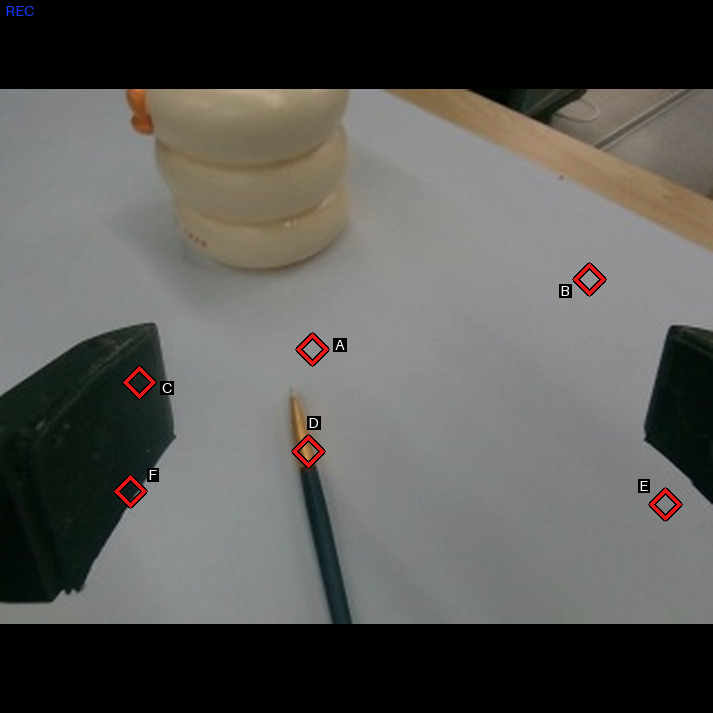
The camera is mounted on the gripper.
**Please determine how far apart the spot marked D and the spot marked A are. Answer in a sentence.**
From the spot marked D to the spot marked A it is 0.061 meters.

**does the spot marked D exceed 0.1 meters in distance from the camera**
Yes.

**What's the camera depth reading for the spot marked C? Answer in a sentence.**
Along the camera's viewing axis, the spot marked C is 0.081 meters out.

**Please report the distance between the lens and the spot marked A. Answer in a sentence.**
The depth of the spot marked A is 0.246 meters.

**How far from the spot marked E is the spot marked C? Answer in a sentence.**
The direct distance between the spot marked C and the spot marked E works out to 0.207 meters.

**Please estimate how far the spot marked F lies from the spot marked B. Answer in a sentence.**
The vector from the spot marked F to the spot marked B has a length of 0.275 meters.

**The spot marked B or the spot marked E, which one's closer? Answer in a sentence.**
Of the spot marked E and the spot marked B, the lower depth value goes to the spot marked E.

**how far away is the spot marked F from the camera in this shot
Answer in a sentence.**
The spot marked F sits 0.078 meters from the camera.

